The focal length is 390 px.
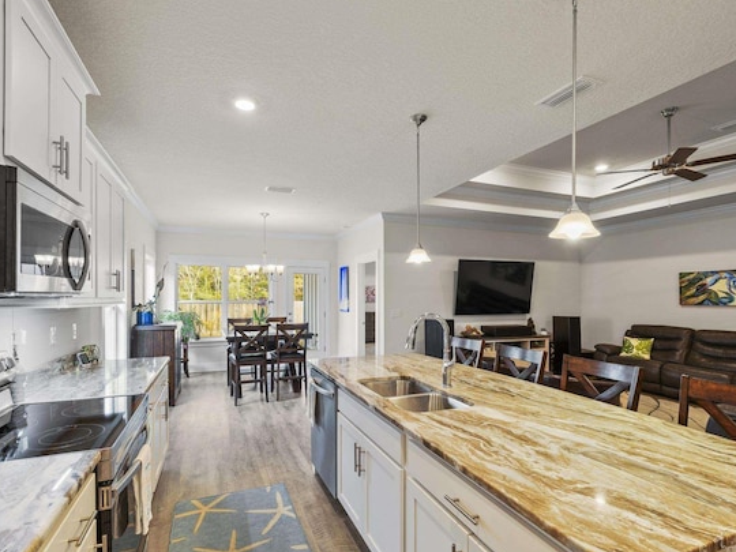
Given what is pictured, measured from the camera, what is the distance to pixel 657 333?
567 cm

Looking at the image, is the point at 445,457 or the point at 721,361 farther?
the point at 721,361

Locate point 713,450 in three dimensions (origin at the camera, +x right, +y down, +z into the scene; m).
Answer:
(1.15, 0.59, 1.33)

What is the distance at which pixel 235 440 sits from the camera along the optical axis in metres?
3.64

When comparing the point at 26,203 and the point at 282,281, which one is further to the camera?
the point at 282,281

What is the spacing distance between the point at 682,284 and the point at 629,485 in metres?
5.99

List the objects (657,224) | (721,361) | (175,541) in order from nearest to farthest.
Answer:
(175,541), (721,361), (657,224)

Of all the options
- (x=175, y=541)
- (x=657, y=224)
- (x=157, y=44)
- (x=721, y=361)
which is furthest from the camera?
(x=657, y=224)

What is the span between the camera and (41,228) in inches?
53.8

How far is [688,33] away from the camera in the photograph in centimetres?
180

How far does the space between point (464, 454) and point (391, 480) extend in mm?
599

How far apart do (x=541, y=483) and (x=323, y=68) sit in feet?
6.67

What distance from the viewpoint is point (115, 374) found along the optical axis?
95.1 inches

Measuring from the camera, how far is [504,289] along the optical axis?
6211 mm

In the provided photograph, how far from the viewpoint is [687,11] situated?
1.66 m

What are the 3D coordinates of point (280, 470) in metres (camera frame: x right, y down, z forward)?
(-0.71, 1.56, 3.04)

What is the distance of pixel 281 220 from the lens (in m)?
6.03

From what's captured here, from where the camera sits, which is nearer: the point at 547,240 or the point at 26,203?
the point at 26,203

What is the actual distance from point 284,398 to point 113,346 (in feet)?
7.09

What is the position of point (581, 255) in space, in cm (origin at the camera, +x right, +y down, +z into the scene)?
(379, -36, 704)

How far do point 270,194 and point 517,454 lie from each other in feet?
12.8

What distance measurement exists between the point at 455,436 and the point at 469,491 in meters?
0.23

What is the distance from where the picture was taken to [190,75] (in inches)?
81.0
